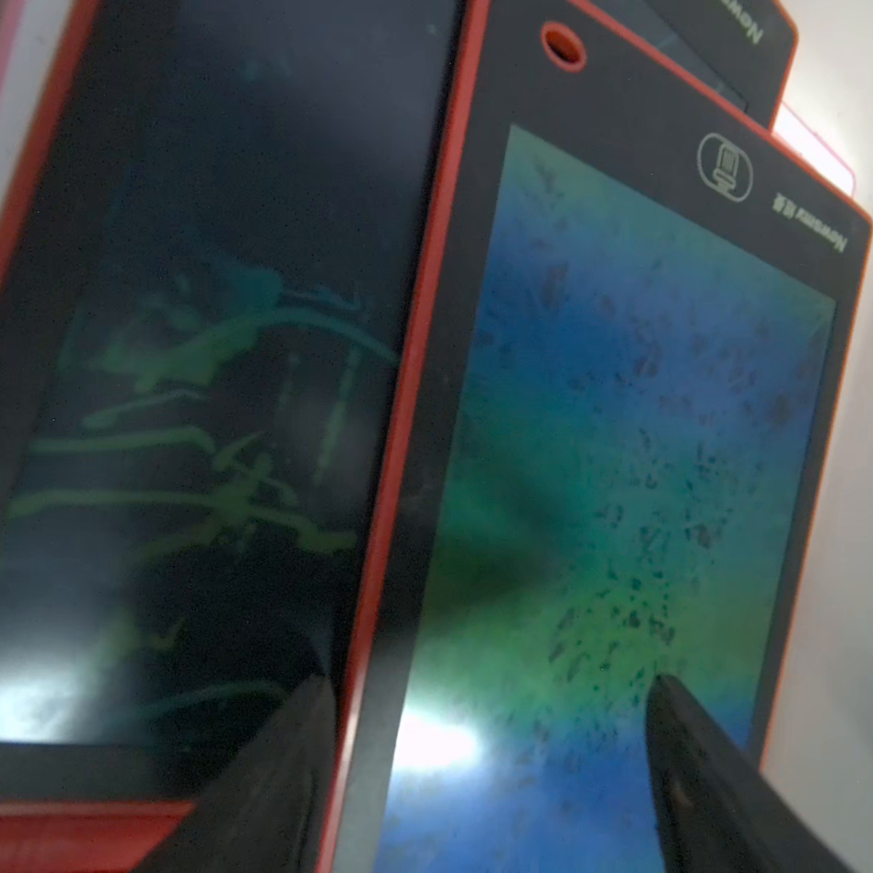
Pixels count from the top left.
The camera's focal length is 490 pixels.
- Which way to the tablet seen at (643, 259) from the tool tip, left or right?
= right
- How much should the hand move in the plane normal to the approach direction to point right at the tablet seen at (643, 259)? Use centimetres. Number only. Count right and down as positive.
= (3.8, -7.0)
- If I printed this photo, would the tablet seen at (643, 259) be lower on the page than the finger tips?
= no
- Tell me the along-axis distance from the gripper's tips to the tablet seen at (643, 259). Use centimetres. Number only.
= 5.4
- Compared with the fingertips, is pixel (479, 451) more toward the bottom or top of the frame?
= top
